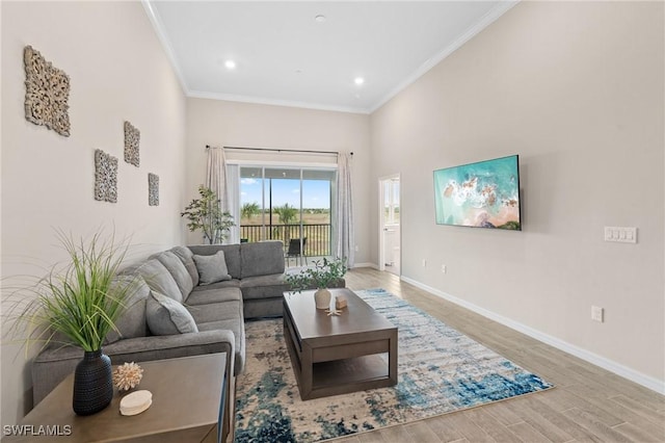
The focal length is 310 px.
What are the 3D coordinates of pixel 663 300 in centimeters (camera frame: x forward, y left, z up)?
(219, -237, -56)

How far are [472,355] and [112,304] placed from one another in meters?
2.75

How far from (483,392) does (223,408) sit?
1.76m

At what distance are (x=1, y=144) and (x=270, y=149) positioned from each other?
513cm

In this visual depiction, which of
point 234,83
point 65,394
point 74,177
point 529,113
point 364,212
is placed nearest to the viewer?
point 65,394

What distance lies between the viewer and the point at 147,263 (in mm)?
2654

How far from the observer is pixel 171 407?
3.90 feet

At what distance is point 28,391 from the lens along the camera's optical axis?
1528mm

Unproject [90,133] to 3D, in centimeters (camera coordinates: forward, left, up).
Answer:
(218, 172, 63)

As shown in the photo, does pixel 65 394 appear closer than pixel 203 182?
Yes

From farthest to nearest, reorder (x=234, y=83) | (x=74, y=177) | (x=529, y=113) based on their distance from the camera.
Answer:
(x=234, y=83)
(x=529, y=113)
(x=74, y=177)

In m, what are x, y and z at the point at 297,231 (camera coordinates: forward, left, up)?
(6.69, 0.76, -0.22)

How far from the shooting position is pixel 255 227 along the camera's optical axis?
6.41 m

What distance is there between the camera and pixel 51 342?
5.30ft

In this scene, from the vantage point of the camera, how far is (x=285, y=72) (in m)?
5.05

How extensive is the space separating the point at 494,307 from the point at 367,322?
216 cm

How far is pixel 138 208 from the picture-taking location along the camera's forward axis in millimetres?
3176

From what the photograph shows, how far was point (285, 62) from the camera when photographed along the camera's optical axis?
4723mm

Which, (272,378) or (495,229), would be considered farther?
(495,229)

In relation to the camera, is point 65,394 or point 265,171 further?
point 265,171

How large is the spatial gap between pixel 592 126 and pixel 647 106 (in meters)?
0.37

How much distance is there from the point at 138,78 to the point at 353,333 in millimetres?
3276

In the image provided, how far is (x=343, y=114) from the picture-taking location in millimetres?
6844
